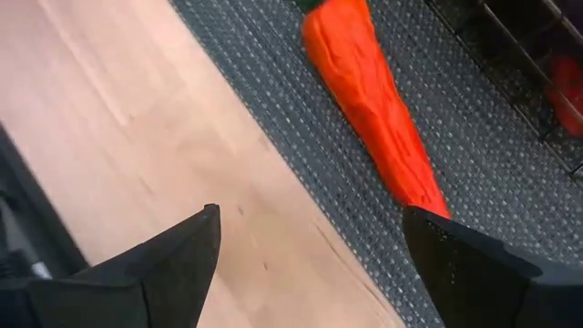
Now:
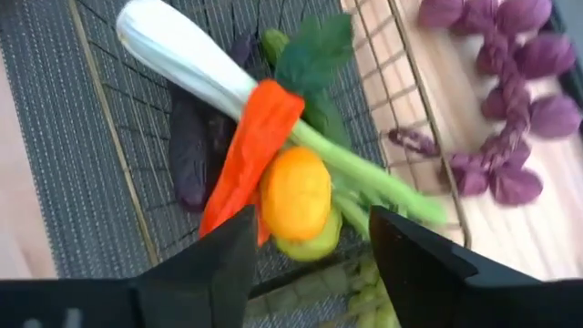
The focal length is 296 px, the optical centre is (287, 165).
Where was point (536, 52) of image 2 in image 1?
out of view
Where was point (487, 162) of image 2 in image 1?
out of view
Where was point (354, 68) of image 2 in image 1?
out of view
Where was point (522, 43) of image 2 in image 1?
out of view
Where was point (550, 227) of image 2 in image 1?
out of view
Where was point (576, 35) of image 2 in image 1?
out of view
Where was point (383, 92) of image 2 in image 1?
out of view
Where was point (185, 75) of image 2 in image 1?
out of view
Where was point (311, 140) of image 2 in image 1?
out of view
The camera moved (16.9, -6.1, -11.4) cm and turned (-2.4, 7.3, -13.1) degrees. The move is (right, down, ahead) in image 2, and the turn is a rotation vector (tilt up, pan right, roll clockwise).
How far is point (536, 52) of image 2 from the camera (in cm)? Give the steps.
In image 1: out of view, so can't triangulate
Depth ≈ 30.9 cm
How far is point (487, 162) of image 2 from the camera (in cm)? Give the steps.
In image 1: out of view, so can't triangulate
Depth ≈ 30.7 cm
